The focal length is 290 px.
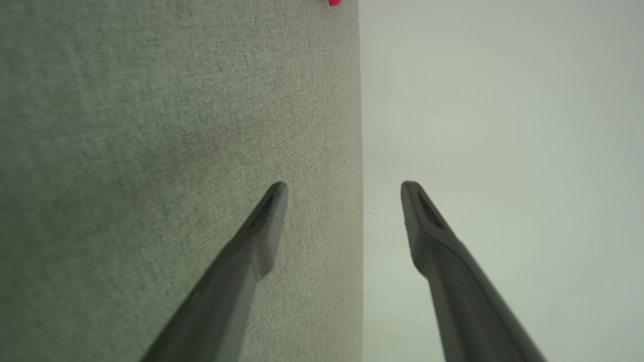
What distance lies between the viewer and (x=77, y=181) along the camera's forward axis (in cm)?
8.4

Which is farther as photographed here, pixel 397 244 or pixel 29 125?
pixel 397 244

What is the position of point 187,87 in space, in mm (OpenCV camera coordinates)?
(-51, -35, 108)

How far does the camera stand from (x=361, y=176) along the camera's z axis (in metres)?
0.380

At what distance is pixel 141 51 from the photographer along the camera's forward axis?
0.091 metres

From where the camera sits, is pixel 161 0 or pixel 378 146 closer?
pixel 161 0

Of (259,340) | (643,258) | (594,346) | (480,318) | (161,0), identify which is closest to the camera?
(480,318)

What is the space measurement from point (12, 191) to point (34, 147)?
1.2cm

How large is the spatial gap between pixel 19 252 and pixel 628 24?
0.731m

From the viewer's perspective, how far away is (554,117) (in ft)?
1.662

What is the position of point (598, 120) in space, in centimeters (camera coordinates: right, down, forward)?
(51.0, -10.9, 48.5)

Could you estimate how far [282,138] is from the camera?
0.168 m

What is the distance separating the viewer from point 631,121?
0.468 metres

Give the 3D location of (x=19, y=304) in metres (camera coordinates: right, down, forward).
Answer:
(-0.081, 0.033, 0.078)

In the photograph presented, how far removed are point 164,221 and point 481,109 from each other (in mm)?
586

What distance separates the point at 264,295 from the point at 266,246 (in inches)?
3.93

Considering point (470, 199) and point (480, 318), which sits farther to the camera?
point (470, 199)

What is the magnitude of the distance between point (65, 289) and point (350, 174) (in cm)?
25.5

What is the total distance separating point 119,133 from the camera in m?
0.091

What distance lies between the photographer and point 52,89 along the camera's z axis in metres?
0.074

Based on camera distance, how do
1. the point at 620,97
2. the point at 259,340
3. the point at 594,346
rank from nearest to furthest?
1. the point at 259,340
2. the point at 620,97
3. the point at 594,346

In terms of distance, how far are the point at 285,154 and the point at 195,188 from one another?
2.52 inches

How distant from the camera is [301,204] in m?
0.199
